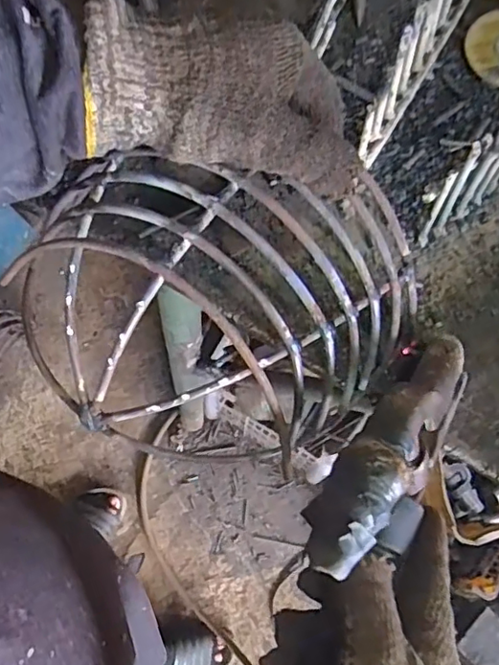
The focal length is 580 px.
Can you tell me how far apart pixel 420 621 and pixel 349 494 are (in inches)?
3.07

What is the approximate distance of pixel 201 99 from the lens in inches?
11.34

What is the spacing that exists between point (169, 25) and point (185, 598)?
110.8cm

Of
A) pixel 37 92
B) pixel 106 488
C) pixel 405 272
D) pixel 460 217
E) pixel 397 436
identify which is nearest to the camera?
pixel 37 92

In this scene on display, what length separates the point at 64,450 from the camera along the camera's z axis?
124.3 centimetres

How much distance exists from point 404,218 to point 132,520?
3.150 ft

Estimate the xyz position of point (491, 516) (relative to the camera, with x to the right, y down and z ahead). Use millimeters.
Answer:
(445, 341, 1061)

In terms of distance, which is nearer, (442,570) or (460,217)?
(442,570)

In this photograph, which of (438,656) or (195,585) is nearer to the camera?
(438,656)

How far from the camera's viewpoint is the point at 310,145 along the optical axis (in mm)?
299

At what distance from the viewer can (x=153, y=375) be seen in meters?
1.300

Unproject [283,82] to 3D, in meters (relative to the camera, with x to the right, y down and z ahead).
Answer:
(0.016, -0.123, 0.306)

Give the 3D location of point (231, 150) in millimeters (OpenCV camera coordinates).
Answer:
(-9, -89, 299)

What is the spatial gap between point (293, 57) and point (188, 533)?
1056 millimetres

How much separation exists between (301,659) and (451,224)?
0.314 meters

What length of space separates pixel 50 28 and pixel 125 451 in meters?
1.066

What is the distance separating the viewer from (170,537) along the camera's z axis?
1186 millimetres

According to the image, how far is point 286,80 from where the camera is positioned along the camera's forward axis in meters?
0.307

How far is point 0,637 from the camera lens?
224 millimetres

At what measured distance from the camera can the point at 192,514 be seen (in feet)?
3.941

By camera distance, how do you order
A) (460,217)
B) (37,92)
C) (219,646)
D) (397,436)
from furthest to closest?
(219,646) → (460,217) → (397,436) → (37,92)

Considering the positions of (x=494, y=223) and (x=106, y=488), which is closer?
(x=494, y=223)

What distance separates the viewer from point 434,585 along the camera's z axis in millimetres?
298
